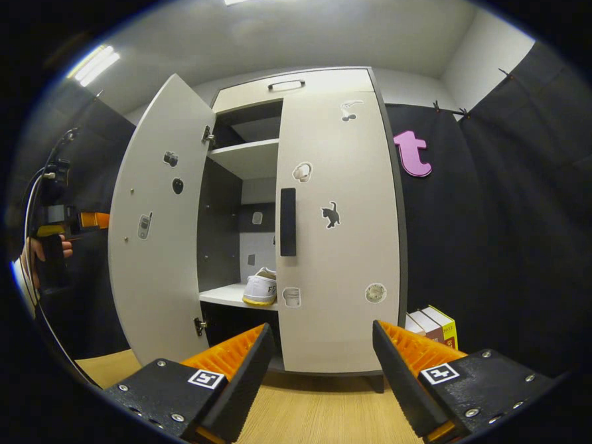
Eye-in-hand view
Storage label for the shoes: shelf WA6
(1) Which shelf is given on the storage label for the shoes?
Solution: Shelf WA6
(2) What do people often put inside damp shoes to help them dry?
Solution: Crumpled newspaper
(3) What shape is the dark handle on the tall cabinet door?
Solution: A tall, narrow rectangle
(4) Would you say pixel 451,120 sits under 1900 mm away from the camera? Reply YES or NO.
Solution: YES.
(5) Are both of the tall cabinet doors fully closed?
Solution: No, one is open
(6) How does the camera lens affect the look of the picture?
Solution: The wide-angle lens bends straight lines and leaves dark, rounded corners.
